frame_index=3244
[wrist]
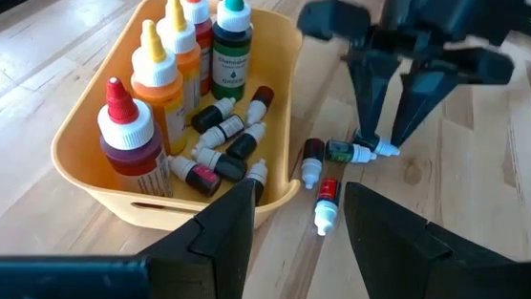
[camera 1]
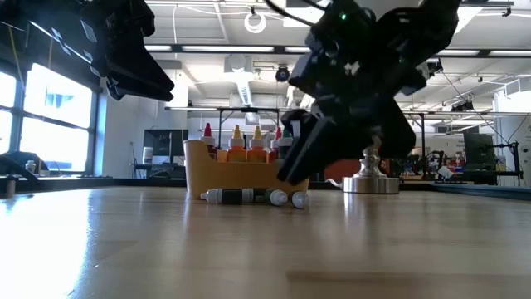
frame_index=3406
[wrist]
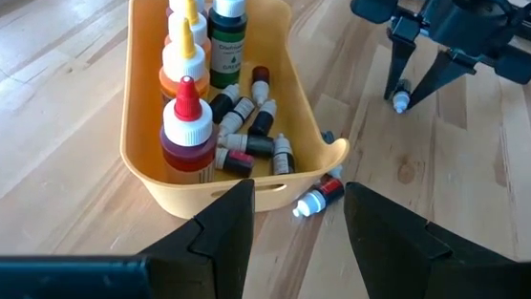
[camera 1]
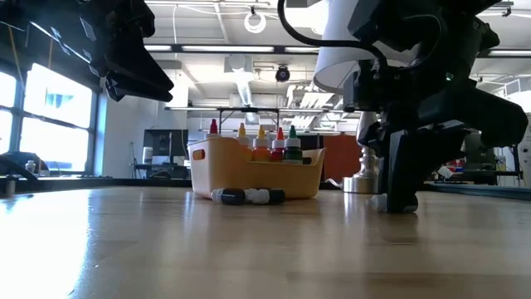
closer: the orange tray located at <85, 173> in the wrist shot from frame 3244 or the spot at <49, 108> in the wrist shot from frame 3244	orange tray located at <85, 173> in the wrist shot from frame 3244
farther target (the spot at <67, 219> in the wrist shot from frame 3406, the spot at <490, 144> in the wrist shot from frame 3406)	spot at <490, 144> in the wrist shot from frame 3406
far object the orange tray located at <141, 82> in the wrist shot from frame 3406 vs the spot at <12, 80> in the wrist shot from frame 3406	spot at <12, 80> in the wrist shot from frame 3406
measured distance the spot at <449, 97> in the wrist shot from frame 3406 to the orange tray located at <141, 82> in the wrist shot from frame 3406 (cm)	36.9
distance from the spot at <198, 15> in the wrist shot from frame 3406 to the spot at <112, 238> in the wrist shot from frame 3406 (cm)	17.3
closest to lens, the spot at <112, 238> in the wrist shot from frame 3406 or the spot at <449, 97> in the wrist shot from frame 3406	spot at <112, 238> in the wrist shot from frame 3406
